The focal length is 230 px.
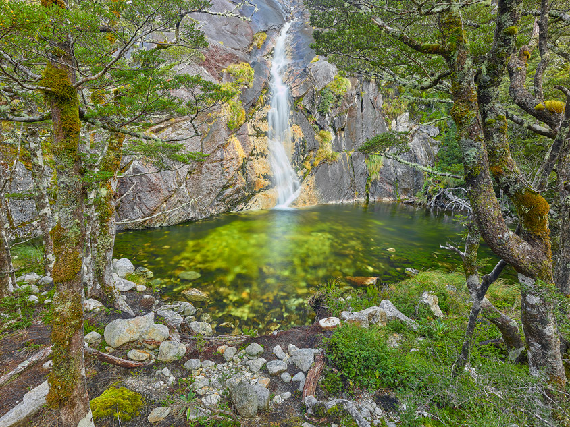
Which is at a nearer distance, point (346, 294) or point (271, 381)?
point (271, 381)

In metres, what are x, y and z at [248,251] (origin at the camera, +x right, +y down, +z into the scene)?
(-1.64, 1.76, 10.32)

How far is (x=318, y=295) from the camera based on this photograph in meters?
6.54

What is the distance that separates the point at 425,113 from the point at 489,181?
2558 centimetres

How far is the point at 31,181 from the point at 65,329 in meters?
11.9

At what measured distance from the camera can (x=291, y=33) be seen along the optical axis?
28.3 m

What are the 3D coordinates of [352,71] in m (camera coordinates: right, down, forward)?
(1.75, -3.67, 5.78)

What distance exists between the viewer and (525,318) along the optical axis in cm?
252

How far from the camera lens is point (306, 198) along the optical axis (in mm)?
21783

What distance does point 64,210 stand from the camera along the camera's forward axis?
86.9 inches

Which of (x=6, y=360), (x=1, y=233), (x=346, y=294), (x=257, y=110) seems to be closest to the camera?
(x=6, y=360)

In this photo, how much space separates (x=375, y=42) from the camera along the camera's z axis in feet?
16.3

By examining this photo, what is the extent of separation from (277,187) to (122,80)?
16.8 meters

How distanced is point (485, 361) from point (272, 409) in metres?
3.48

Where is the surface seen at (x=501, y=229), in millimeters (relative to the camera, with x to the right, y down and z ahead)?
(2311, 167, 2370)

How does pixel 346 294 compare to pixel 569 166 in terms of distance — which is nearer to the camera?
pixel 569 166

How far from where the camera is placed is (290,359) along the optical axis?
405 centimetres

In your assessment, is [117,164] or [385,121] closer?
[117,164]

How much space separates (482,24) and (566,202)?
3.89 metres

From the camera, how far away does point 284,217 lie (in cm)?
1689

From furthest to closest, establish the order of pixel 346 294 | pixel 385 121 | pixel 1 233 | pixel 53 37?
pixel 385 121
pixel 346 294
pixel 1 233
pixel 53 37

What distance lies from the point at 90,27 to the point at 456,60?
395 centimetres

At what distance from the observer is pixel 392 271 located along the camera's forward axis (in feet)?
28.2
